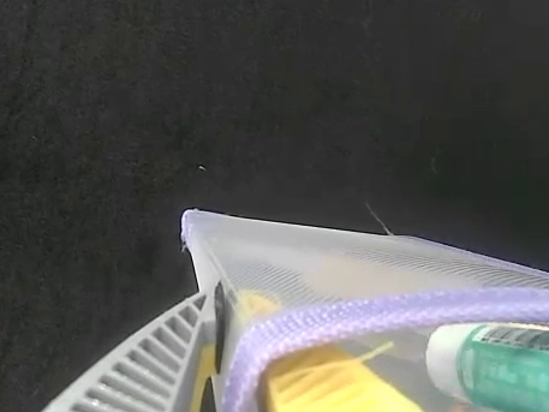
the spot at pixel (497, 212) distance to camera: 32.6 cm.
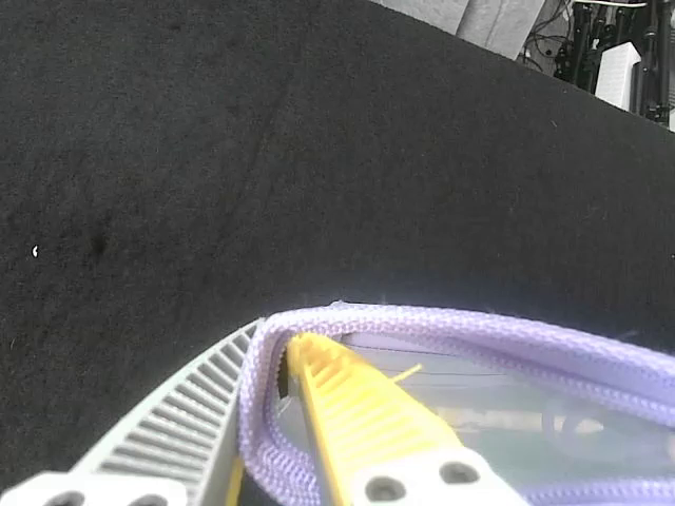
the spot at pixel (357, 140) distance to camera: 34.2 cm.
